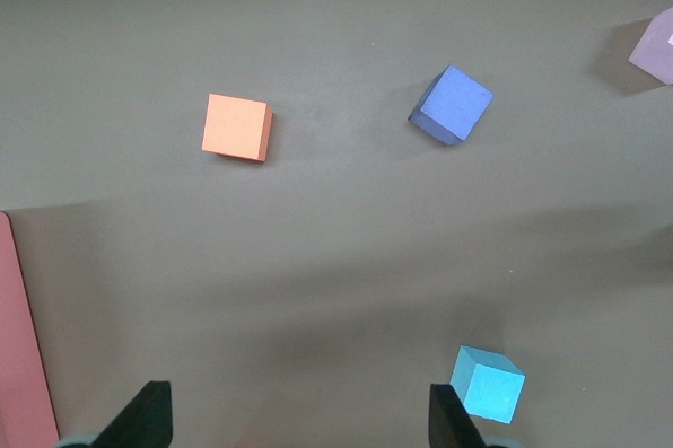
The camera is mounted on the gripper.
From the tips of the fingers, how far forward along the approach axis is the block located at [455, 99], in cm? 31.1 centimetres
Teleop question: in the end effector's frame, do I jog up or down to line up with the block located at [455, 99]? Up
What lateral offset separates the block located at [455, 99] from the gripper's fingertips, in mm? Right 142 millimetres
